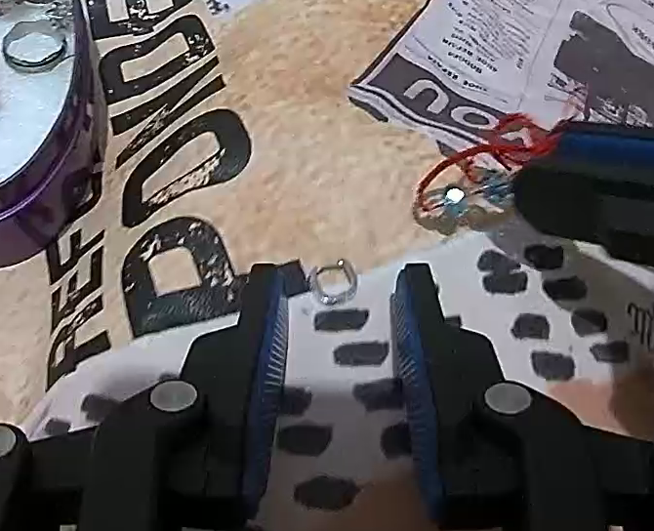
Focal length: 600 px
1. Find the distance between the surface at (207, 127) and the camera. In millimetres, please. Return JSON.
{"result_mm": 154}
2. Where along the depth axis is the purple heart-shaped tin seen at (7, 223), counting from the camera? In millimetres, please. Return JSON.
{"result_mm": 145}
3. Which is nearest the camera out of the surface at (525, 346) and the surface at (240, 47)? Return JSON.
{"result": "surface at (525, 346)"}
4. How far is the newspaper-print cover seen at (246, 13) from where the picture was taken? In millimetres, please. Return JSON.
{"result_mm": 186}
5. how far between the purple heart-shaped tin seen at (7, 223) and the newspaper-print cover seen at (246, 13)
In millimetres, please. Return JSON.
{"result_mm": 104}
